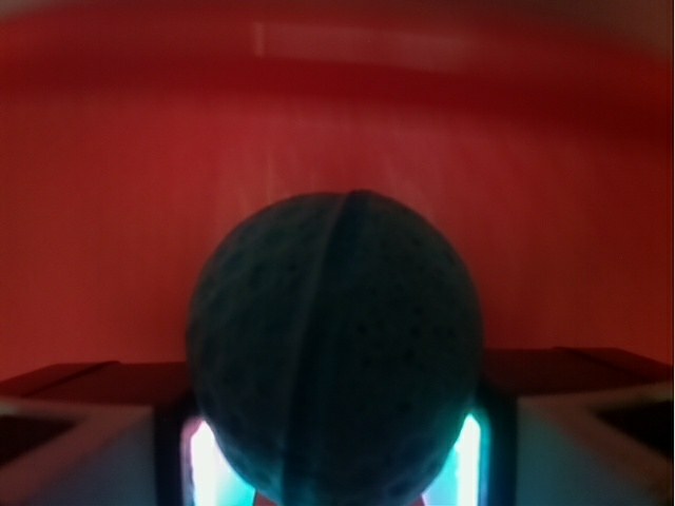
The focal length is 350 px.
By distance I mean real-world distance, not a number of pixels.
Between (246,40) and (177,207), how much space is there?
46 millimetres

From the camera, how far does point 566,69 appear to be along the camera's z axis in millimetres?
84

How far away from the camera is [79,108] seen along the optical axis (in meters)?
0.088

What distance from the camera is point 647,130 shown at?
85 mm

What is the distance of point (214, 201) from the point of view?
3.57 inches

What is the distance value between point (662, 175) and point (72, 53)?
0.165 meters

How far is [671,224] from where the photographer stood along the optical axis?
0.292 ft

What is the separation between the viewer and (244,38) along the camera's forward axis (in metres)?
0.085

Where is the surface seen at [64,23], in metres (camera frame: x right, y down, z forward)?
(-0.069, -0.063, 0.084)

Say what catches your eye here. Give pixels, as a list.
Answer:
- blue ball (336,349)

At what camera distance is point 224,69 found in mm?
86

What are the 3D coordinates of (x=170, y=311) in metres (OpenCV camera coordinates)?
(-0.041, 0.015, 0.095)

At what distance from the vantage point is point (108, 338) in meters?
0.096

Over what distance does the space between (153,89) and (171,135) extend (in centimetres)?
1.3

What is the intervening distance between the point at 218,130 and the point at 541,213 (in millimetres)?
87
